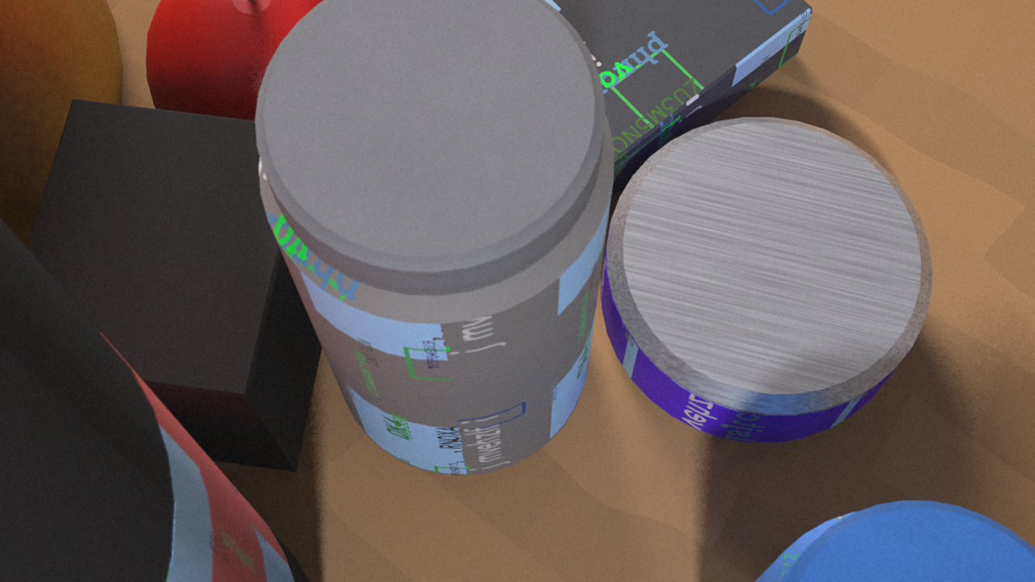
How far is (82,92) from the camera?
36.0 centimetres

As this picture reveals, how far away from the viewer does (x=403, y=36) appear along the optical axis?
0.788 feet

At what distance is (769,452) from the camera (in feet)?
1.159

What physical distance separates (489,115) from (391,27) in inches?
1.03

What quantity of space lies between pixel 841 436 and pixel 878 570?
116mm

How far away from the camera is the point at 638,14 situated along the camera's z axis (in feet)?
1.235

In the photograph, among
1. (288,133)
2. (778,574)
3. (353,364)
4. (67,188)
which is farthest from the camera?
(67,188)

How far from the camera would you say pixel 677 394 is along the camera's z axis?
1.101 feet

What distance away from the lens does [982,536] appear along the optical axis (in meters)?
0.244

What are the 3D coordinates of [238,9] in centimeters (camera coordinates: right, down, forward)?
(-7.1, -7.2, 33.2)

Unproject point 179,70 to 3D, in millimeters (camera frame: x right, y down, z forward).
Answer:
(-87, -57, 336)

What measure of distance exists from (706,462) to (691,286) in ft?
0.169

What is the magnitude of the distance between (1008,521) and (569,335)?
0.144 m

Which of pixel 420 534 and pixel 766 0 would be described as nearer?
pixel 420 534

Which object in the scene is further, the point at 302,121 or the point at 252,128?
the point at 252,128

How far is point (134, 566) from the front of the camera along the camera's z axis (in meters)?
0.172

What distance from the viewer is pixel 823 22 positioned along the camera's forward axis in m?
0.405
